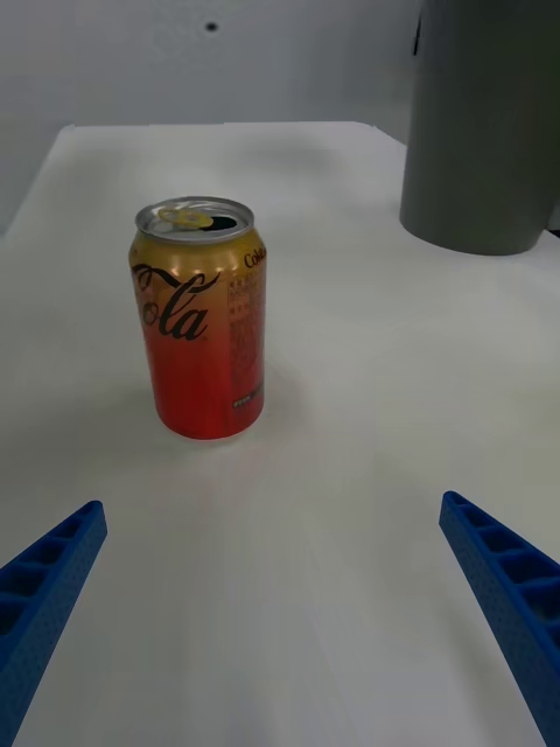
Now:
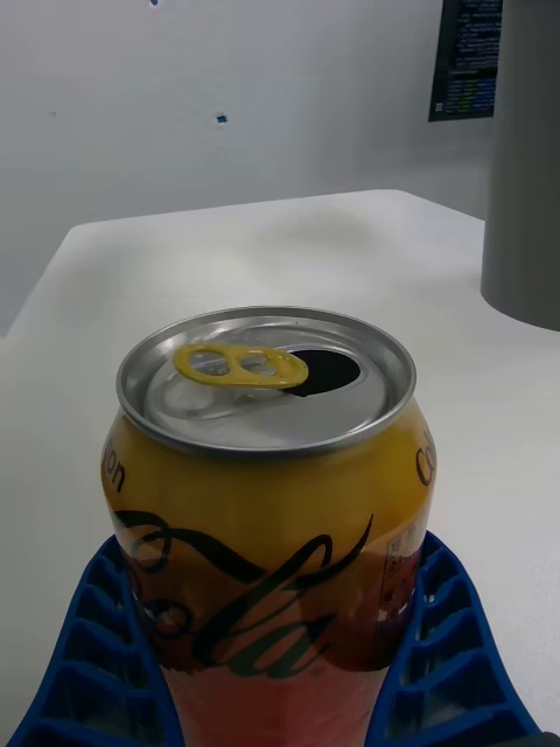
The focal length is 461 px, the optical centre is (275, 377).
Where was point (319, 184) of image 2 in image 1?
[300, 109]
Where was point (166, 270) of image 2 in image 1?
[146, 175]
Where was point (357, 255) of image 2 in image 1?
[311, 178]
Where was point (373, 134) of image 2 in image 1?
[358, 63]
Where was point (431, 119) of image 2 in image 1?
[415, 53]
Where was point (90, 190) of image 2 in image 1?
[72, 91]
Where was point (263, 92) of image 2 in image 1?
[252, 4]
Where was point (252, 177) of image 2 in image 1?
[236, 95]
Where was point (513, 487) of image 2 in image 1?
[367, 333]
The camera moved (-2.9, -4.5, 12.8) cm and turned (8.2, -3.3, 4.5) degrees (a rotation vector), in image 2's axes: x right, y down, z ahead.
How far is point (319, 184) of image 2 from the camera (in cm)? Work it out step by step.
Same point in image 1: (300, 109)
Lens distortion: small
Without the rotation = (300, 109) rotated by (-8.2, 3.3, -4.5) degrees = (307, 188)
Shift in x = 307 - 319 = -12 px
Pixels from centre = 307 - 275 = 32 px
Depth = (focal length * move right - pixels from centre * move ahead) / shift = (461 * (-2.9) - 32 * 12.8) / (-12) = (-1336.9 - 409.6) / (-12) = -1746.5 / (-12) = 145.5 cm
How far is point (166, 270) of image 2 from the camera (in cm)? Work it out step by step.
Same point in image 1: (146, 175)
Lens distortion: small
Without the rotation = (146, 175) rotated by (-8.2, 3.3, -4.5) degrees = (168, 261)
Shift in y = 261 - 270 = -9 px, too small to triangulate
Estimated depth: about 54.6 cm
